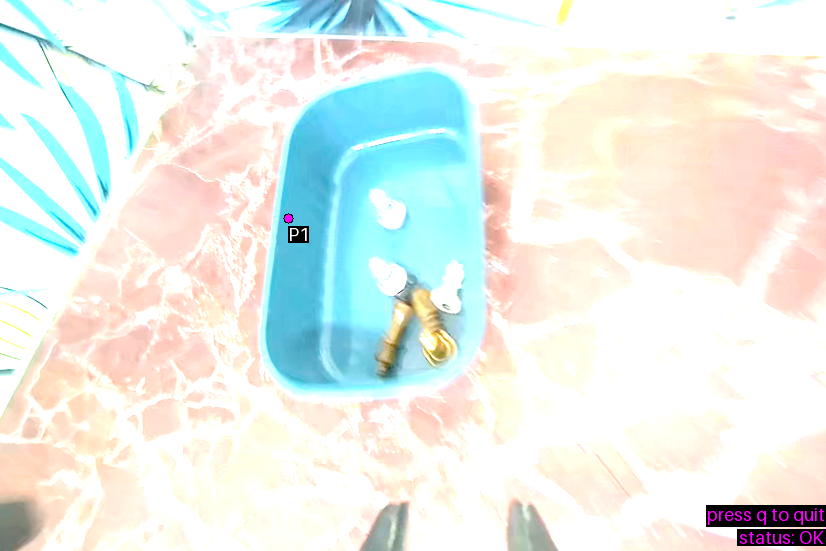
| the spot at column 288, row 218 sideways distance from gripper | Left by 138 millimeters. |
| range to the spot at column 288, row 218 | 355 millimeters. |
